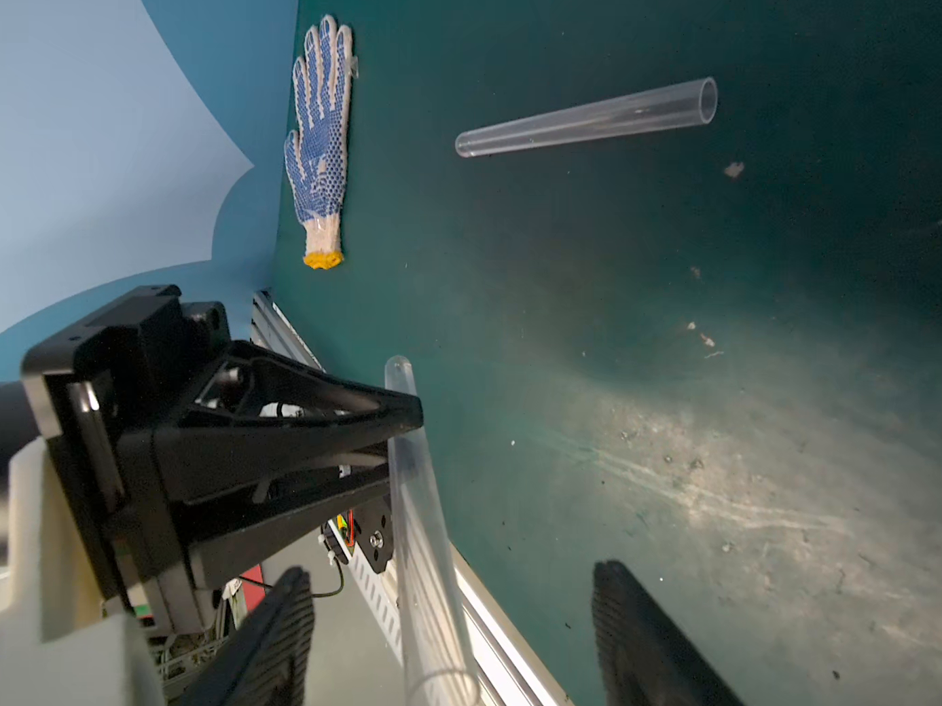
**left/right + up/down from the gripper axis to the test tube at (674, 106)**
Right by 9.5 cm, then up by 8.3 cm

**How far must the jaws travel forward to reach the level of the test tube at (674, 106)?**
14.8 cm

